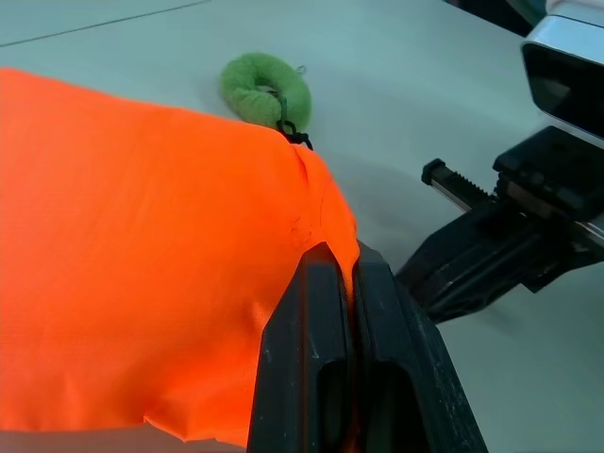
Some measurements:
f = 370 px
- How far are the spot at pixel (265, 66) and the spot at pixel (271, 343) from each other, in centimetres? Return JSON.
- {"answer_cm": 23}
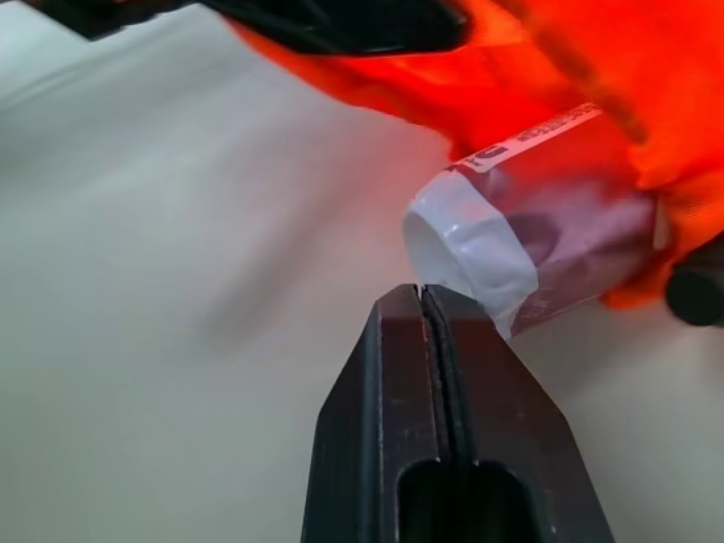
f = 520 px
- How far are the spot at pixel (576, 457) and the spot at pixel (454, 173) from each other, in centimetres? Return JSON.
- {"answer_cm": 6}
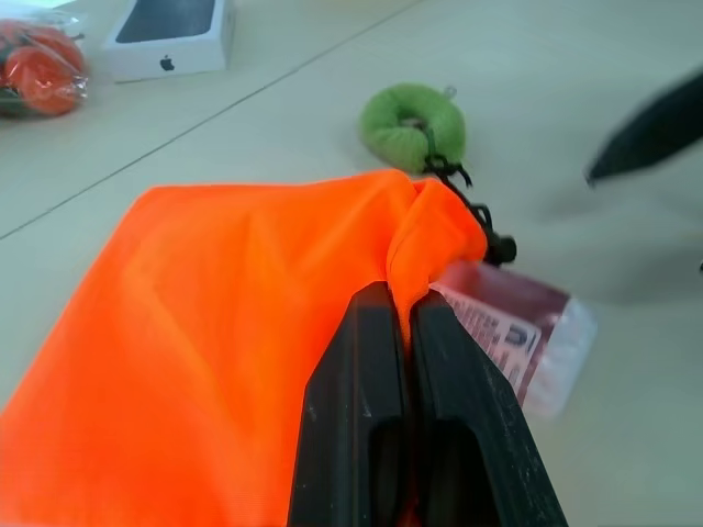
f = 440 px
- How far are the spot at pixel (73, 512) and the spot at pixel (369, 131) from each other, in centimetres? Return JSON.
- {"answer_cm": 23}
